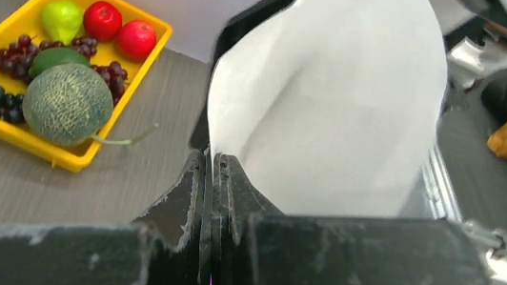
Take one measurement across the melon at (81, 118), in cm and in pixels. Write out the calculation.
Physical span ~ 10.4 cm
Edges: (57, 145), (108, 88)
Span in the image = sqrt((108 - 57)**2 + (145 - 88)**2) = 76 px
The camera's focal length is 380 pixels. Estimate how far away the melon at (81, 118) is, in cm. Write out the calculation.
Distance = focal length * physical span / span in the image = 380 * 10.4 / 76 = 52.0 cm
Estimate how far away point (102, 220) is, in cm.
55.7
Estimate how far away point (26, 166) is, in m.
0.560
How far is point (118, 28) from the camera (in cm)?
74.0
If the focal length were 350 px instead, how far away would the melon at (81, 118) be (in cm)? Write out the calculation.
Distance = focal length * physical span / span in the image = 350 * 10.4 / 76 = 47.9 cm
